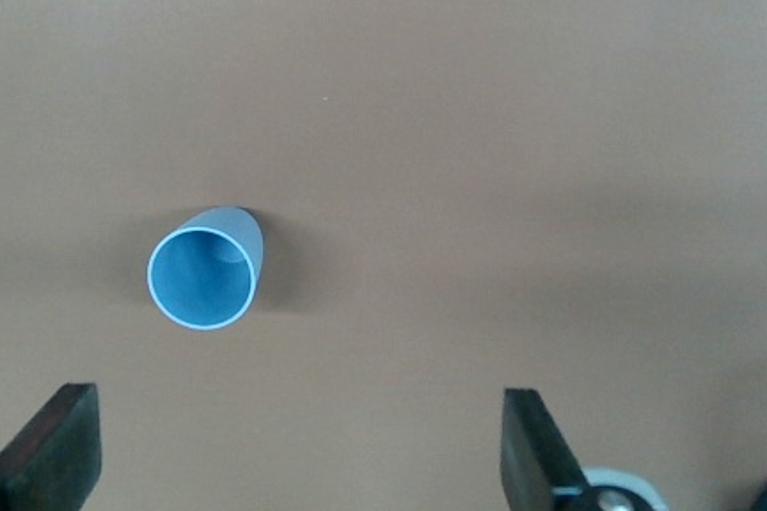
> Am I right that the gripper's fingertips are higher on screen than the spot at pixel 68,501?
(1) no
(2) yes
2
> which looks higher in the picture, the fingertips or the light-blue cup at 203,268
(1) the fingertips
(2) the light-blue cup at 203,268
2
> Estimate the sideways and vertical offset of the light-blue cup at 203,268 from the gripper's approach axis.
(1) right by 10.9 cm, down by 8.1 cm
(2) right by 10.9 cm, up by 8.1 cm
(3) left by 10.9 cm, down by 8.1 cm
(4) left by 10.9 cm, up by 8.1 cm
3
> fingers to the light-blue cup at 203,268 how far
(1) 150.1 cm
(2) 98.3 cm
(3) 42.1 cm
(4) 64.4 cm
3
